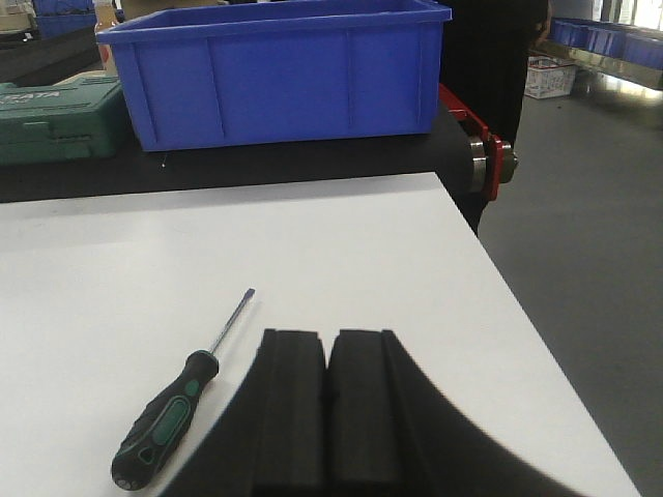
Is pixel (382, 143) more distant from the camera than 1m? True or false?
Answer: False.
Pixel (304, 414) — depth, in m? Reply in plain English.
Answer: Pixel (304, 414) sits about 0.085m away.
Let me know the depth of pixel (107, 93). Answer in m. Reply in plain English.
Answer: Its depth is about 0.773m.
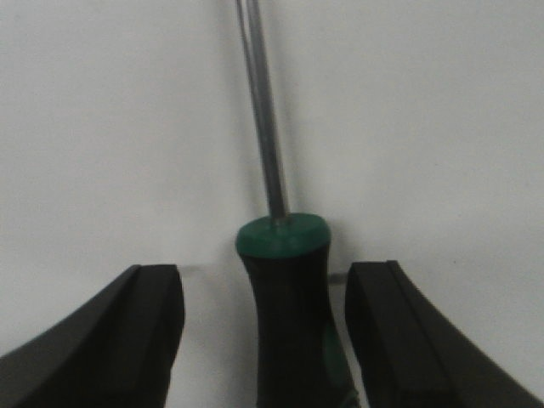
Is pixel (531, 218) more distant from the camera than 0.05m? True or false?
Answer: True.
Pixel (342, 357) — depth, in m? Reply in plain English.
Answer: Pixel (342, 357) sits about 0.109m away.
Let me know the depth of pixel (231, 264). Answer in m. Reply in plain English.
Answer: Its depth is about 0.128m.
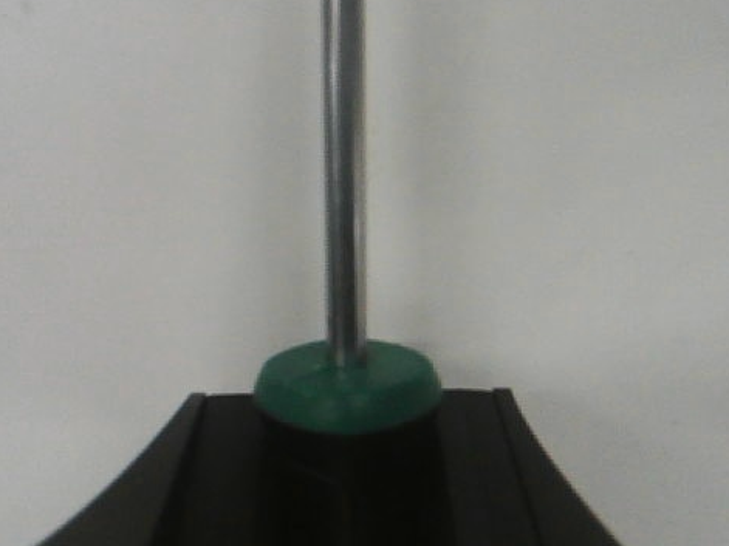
Is pixel (576, 259) more distant from the camera than 0.06m? True or false?
Answer: True.
Pixel (228, 118) — depth, in m? Reply in plain English.
Answer: Pixel (228, 118) sits about 0.123m away.
Let me know the depth of pixel (271, 107). Answer in m. Reply in plain English.
Answer: Its depth is about 0.122m.
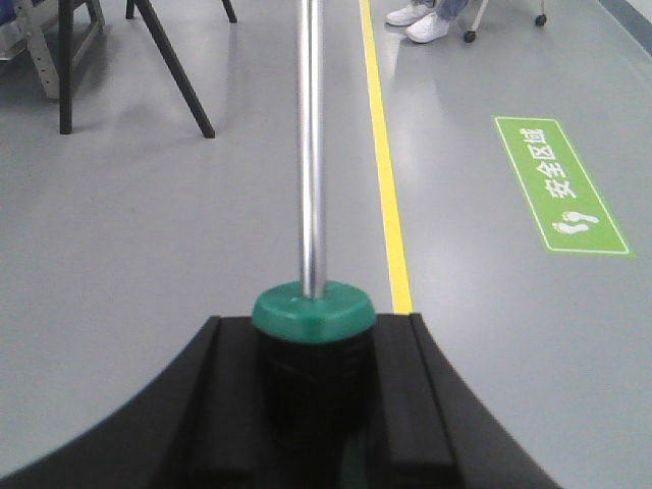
Is pixel (166, 267) more distant from the camera than 0.6m? True or false?
Answer: True.
Pixel (109, 224) — depth, in m? Reply in plain English.
Answer: Pixel (109, 224) sits about 1.561m away.
Let me know the depth of pixel (213, 87). Answer in m. Reply in plain English.
Answer: Its depth is about 2.139m.
